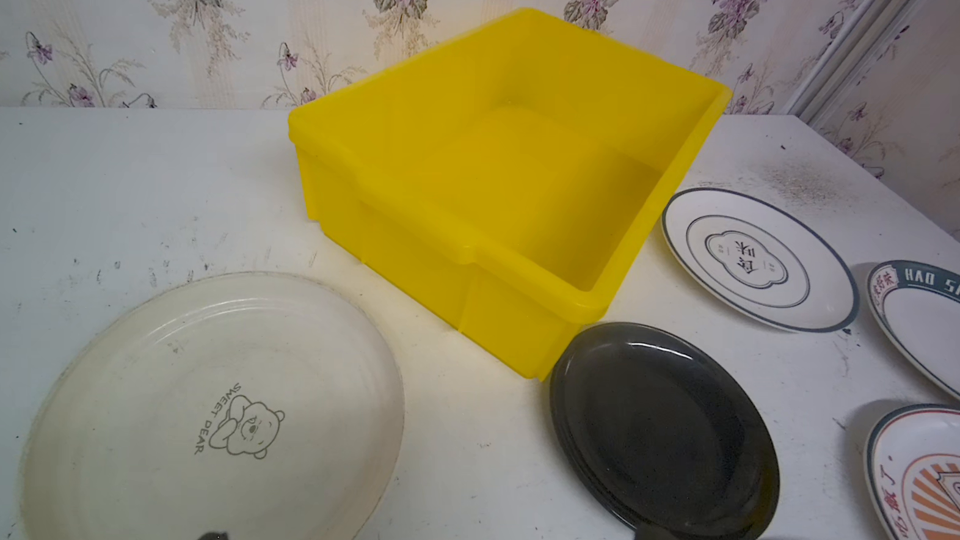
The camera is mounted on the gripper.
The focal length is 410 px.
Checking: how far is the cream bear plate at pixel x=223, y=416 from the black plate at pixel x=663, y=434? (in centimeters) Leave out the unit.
29.3

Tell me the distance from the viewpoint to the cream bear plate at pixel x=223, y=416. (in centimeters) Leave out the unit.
25.7

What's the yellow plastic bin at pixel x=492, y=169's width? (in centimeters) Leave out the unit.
24.1

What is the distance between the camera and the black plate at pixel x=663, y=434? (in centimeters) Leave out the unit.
28.7

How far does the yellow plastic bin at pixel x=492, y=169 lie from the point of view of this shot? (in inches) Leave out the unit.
17.5

